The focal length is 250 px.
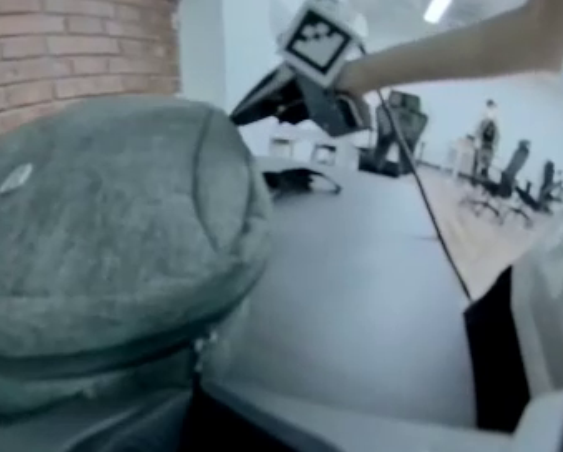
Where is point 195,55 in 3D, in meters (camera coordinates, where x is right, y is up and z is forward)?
(-0.273, 0.648, 0.823)

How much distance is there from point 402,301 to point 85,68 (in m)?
0.830

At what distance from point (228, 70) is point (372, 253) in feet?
2.808

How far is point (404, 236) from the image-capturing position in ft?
1.125

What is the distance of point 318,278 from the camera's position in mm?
221

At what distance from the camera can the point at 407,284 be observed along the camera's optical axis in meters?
0.240

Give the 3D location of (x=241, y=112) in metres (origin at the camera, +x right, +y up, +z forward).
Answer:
(-0.045, 0.148, 0.317)

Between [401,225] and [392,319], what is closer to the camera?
[392,319]

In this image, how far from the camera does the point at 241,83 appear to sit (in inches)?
37.10

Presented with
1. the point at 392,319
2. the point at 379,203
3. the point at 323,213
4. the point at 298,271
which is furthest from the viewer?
the point at 379,203

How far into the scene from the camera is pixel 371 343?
0.167 m

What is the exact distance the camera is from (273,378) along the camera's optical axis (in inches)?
5.05

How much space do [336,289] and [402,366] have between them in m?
0.078

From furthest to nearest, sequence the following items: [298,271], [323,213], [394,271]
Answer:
[323,213], [394,271], [298,271]

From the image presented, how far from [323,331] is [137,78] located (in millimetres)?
885

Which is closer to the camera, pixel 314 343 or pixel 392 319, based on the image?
pixel 314 343

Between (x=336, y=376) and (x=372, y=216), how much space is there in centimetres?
28.6

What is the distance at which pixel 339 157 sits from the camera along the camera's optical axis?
154.6 cm

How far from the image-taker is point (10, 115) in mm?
329

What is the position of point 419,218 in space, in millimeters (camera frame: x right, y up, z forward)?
(228, 16, 424)

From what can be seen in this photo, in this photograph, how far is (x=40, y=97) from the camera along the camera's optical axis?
1.282 ft

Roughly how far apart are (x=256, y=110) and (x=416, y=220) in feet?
0.958
